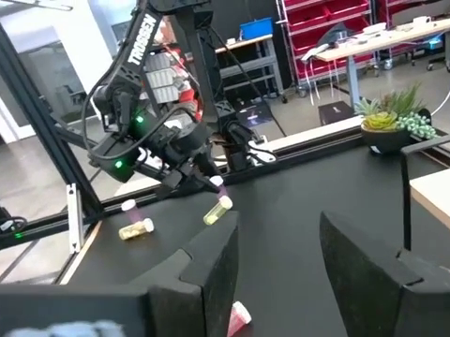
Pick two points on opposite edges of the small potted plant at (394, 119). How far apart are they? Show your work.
Actual size ≈ 13.9 cm
Opposite edges: (362, 132), (425, 108)
Size in pixels = √((425 − 362)² + (132 − 108)²) = 67 px
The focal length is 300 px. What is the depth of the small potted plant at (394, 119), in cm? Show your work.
Depth = focal length × actual size / size in pixels = 300 × 13.9 / 67 = 62.2 cm
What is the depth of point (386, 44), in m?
2.351
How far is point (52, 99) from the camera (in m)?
4.682
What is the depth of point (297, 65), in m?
4.359
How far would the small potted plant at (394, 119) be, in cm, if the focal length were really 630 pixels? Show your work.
Depth = focal length × actual size / size in pixels = 630 × 13.9 / 67 = 130.7 cm
